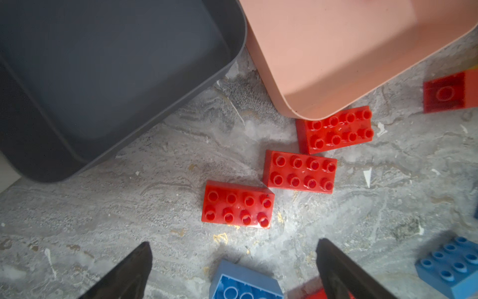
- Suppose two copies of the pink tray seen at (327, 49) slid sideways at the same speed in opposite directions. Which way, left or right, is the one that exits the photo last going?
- left
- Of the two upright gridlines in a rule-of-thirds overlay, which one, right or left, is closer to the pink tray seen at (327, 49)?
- right
